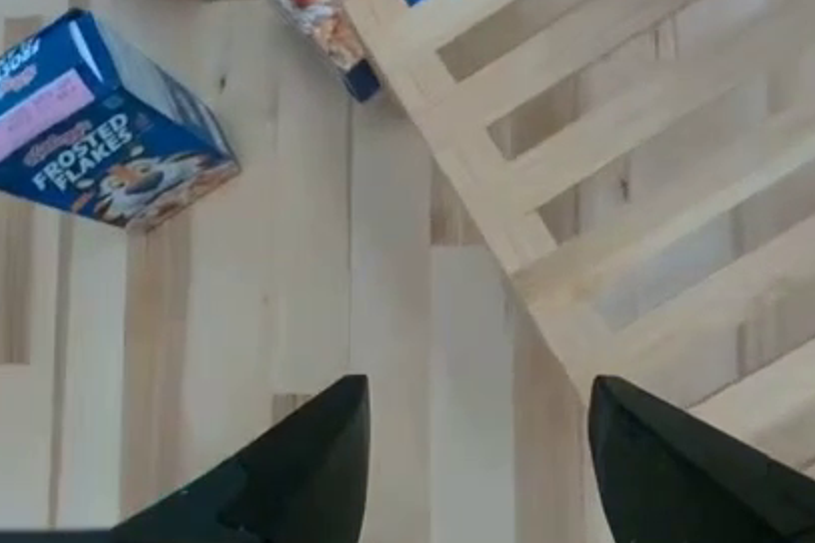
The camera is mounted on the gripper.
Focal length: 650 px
### gripper needs to avoid the pink date strip at (65,97) — move left or right?
Right.

### Going sideways, which direction moves the gripper toward the blue cereal box at (83,133): right or left?
Left.

### Does forward motion of 10 centimetres put the gripper's fingertips on the near side of the point level with the blue cereal box at (83,133)?
Yes.

